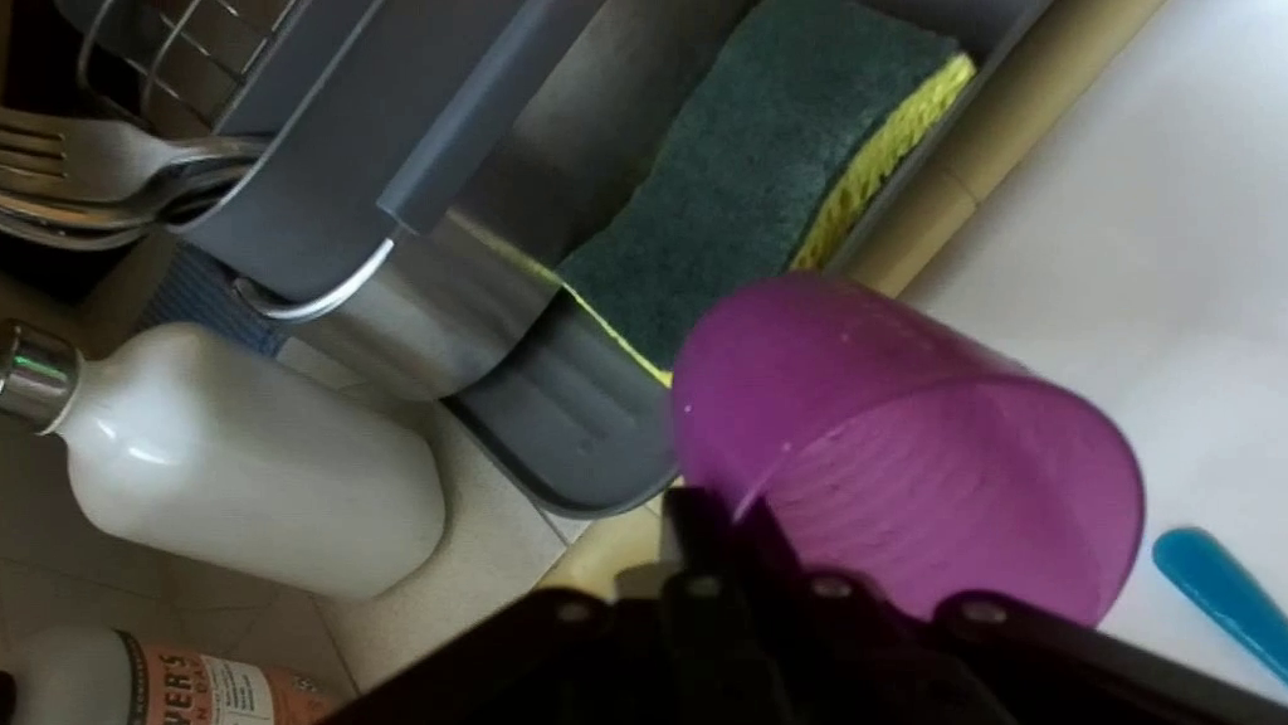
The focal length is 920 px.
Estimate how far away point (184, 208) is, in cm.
27.3
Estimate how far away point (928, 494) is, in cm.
19.9
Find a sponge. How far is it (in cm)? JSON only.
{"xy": [832, 84], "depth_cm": 25.5}
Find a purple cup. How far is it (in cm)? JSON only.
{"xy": [943, 477], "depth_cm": 19.7}
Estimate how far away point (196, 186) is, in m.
0.274
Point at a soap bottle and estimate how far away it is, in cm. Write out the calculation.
Pixel: (239, 468)
Edges: (103, 528), (197, 326)
Apparent span = sqrt((197 - 103)^2 + (528 - 326)^2) = 223 px
Real span ≈ 7.3 cm
Distance from the camera = focal length * real span / apparent span = 920 * 7.3 / 223 = 30.1 cm
